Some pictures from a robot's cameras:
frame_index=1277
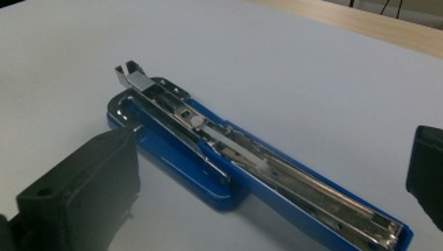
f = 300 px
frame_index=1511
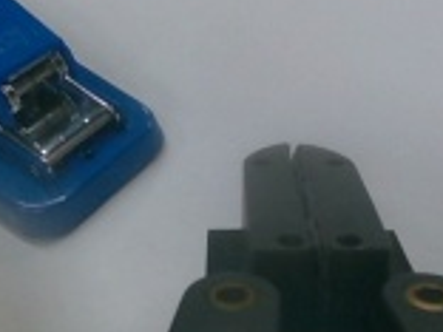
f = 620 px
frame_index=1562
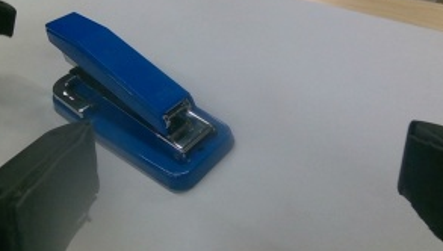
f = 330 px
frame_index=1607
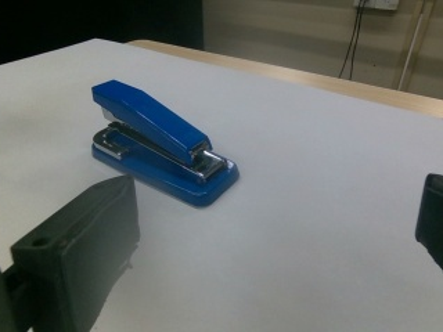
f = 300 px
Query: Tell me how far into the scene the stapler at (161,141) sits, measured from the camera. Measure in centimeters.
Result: 22.7
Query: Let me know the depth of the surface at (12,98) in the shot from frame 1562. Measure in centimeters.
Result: 24.6
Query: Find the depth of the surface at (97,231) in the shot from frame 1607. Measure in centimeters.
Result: 7.3
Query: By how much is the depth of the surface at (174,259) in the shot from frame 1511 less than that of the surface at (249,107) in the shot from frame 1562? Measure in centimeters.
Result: 6.2
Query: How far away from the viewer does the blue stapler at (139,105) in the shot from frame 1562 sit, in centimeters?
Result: 17.3
